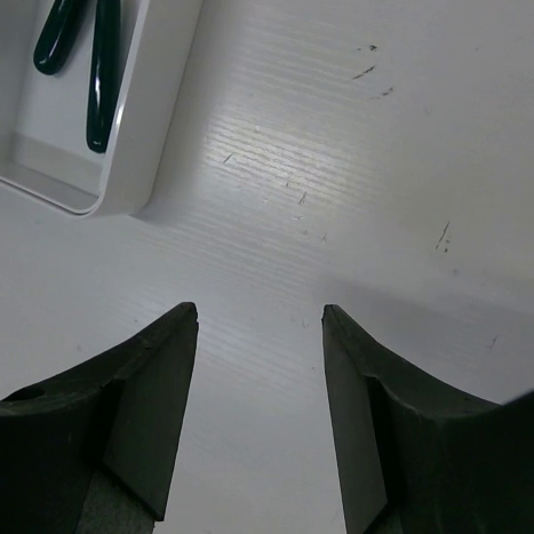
Query: Tell me which way, left or right, the TCP should go for the white tray at (x=9, y=121).
Result: Left.
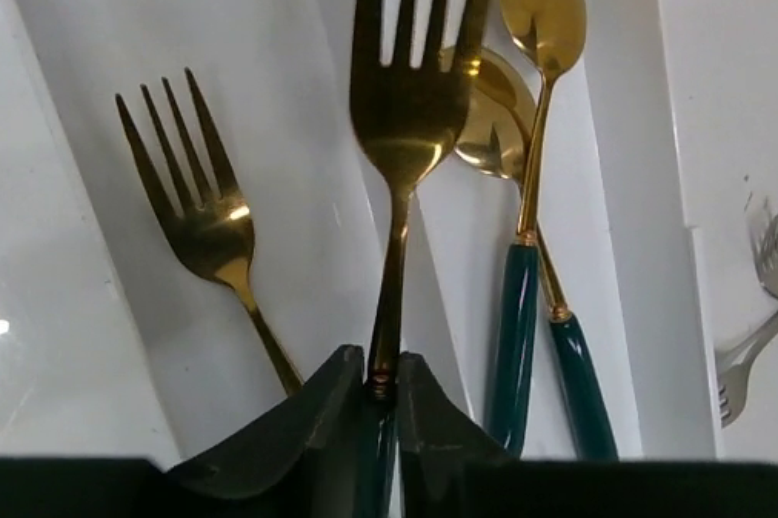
Query: Tell me which way, left or right, the TCP should go for the silver fork at (x=775, y=274).
Result: Right.
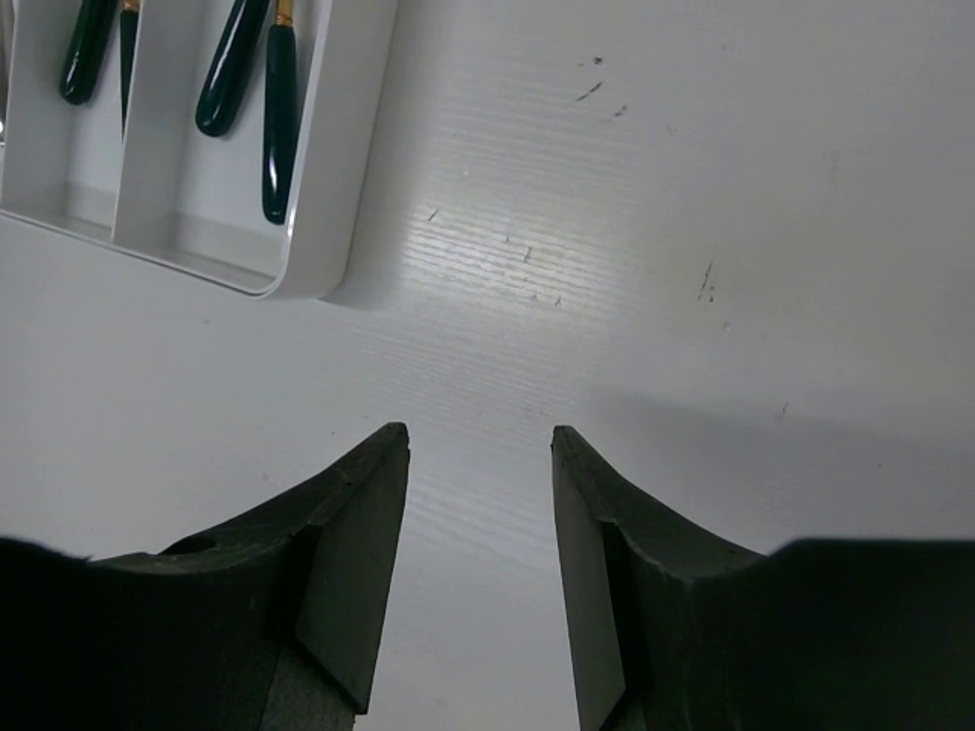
Query: Tell me which way, left or right, the TCP should go for the white tray at (x=168, y=197).
Result: Left.
